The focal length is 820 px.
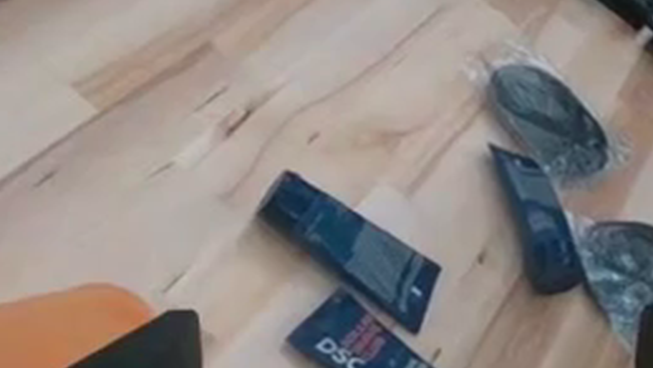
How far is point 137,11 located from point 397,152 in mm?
174

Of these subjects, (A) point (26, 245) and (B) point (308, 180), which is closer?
(A) point (26, 245)

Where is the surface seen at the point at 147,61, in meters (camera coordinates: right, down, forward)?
(-0.100, -0.068, 0.462)

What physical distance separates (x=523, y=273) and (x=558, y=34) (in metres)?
0.244

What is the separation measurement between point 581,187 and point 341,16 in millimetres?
195

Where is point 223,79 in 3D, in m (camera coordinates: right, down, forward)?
(-0.059, -0.060, 0.475)

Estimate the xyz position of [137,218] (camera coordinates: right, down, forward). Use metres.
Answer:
(-0.092, 0.017, 0.401)

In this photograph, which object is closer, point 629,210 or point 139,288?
point 139,288

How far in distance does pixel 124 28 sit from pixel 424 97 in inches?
7.52

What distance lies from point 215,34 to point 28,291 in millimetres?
203

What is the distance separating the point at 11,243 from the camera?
14.60 inches

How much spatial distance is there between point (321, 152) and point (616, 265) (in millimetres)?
191

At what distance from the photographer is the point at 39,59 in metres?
0.436

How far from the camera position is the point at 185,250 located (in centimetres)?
40.0

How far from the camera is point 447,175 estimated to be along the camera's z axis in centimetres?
49.5

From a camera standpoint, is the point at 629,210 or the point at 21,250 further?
the point at 629,210

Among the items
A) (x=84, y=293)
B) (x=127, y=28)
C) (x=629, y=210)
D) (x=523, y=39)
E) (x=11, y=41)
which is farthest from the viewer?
(x=523, y=39)

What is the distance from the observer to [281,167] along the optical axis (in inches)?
17.80

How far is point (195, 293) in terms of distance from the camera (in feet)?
1.275

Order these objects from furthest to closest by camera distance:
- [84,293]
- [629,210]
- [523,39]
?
[523,39] → [629,210] → [84,293]

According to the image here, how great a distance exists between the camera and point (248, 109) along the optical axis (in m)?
0.469

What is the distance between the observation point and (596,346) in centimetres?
45.7

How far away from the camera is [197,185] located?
42.6 centimetres
